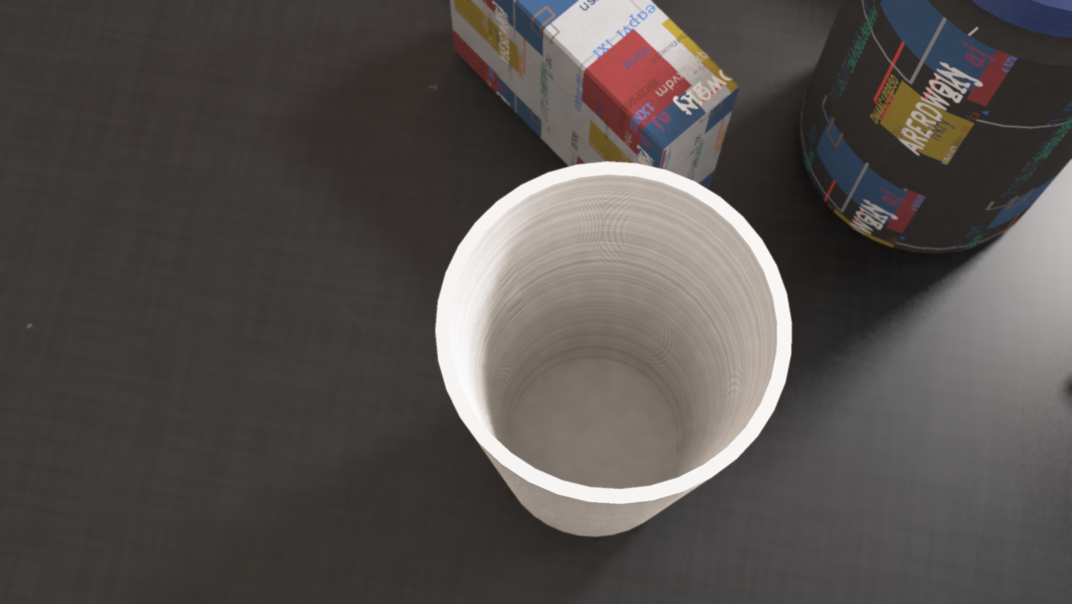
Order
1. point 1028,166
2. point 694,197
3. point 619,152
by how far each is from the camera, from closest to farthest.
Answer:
point 694,197 → point 1028,166 → point 619,152

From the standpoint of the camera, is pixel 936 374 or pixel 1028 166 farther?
pixel 936 374

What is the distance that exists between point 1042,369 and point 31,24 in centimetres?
31.9

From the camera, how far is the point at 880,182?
0.42 metres

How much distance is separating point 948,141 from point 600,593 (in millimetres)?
152

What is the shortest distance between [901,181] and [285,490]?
188 millimetres

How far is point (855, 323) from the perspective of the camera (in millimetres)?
452

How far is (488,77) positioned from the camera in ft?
1.54

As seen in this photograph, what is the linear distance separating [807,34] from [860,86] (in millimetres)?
89

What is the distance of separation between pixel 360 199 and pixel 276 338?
0.159ft

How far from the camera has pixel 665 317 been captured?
1.322 ft

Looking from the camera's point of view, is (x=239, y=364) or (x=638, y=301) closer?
(x=638, y=301)

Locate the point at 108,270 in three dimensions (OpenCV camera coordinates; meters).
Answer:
(-0.124, -0.009, 0.456)

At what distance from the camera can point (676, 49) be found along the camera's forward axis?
40.1cm

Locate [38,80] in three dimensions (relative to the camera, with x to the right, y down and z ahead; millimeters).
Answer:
(-150, -67, 474)

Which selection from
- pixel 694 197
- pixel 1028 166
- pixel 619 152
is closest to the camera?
pixel 694 197

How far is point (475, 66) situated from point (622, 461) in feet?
0.42

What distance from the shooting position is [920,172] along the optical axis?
404 mm

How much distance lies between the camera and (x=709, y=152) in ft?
1.41

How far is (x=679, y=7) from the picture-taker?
0.48 m

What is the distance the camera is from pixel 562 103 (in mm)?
431

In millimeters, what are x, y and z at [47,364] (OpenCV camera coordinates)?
(-140, 18, 448)
